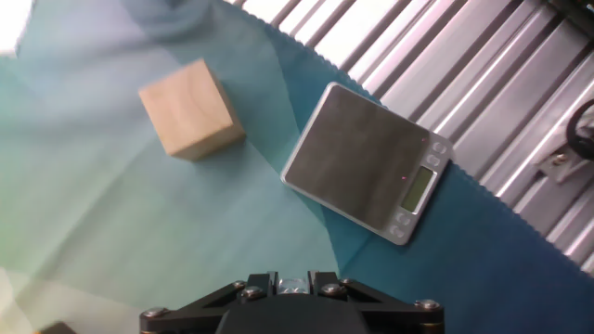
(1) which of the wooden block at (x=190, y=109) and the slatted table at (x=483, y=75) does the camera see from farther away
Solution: It's the slatted table.
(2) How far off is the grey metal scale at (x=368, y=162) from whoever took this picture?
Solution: 37.4 cm from the camera.
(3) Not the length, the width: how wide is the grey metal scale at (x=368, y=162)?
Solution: 12.6 cm, roughly.
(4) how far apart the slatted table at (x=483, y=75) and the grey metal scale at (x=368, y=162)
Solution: Looks like 13.8 cm.
